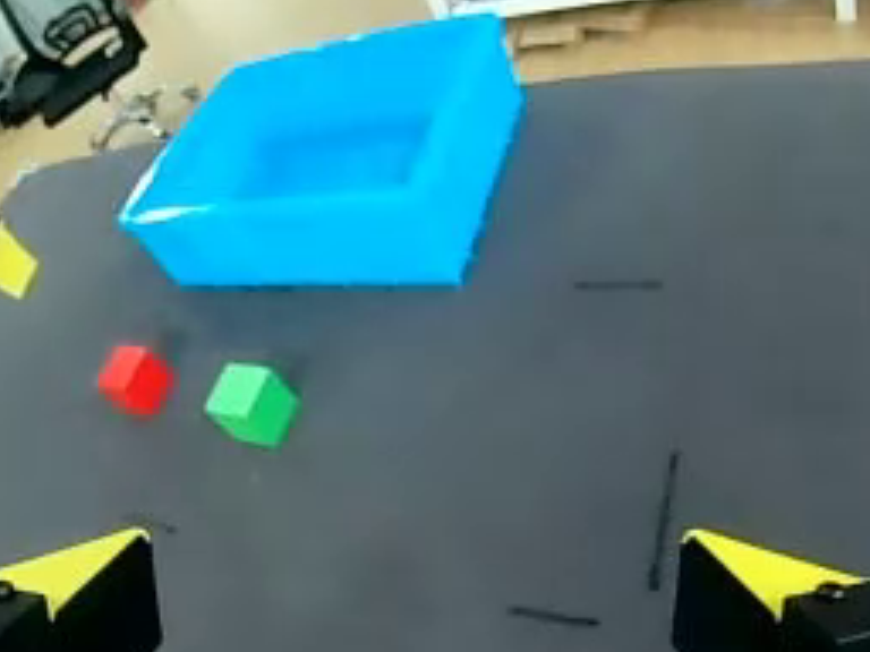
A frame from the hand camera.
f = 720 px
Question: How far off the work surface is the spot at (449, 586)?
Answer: approx. 0.000 m

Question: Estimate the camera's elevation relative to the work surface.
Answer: approx. 0.267 m

